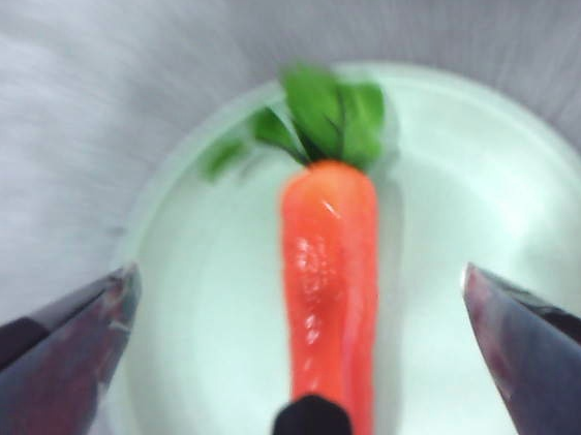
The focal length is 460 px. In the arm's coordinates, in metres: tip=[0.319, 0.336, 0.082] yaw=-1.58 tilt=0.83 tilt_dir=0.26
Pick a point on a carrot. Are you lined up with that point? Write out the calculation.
Carrot: at (327, 269)
Where the gripper would land, going straight down: (331, 299)
Error right in the picture ≈ -0.001 m
Error up in the picture ≈ 0.010 m
Picture right, in the arm's axes = (cos(yaw), sin(yaw)) = (cos(-1.58), sin(-1.58)) = (-0.009, -1.000)
Picture up, in the arm's axes = (-sin(yaw), cos(yaw)) = (1.000, -0.009)
Move = error right × picture right + error up × picture up = -0.001 × (-0.009, -1.000) + 0.010 × (1.000, -0.009) = (0.010, 0.001) m
Target = tip + move = (0.319, 0.336) + (0.010, 0.001) = (0.329, 0.337) m
Distance to move = √(0.010² + 0.001²) = 0.010 m
Lined up (within 0.02 m)? 0.010 < 0.02, so yes
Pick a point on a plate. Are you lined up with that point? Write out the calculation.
Plate: at (484, 208)
Where the gripper would land, going straight down: (331, 299)
Error right in the picture ≈ 0.059 m
Error up in the picture ≈ 0.039 m
Picture right, in the arm's axes = (cos(yaw), sin(yaw)) = (cos(-1.58), sin(-1.58)) = (-0.009, -1.000)
Picture up, in the arm's axes = (-sin(yaw), cos(yaw)) = (1.000, -0.009)
Move = error right × picture right + error up × picture up = 0.059 × (-0.009, -1.000) + 0.039 × (1.000, -0.009) = (0.038, -0.059) m
Target = tip + move = (0.319, 0.336) + (0.038, -0.059) = (0.357, 0.277) m
Distance to move = √(0.038² + (-0.059)²) = 0.070 m
Lined up (within 0.02 m)? 0.070 ≥ 0.02, so no
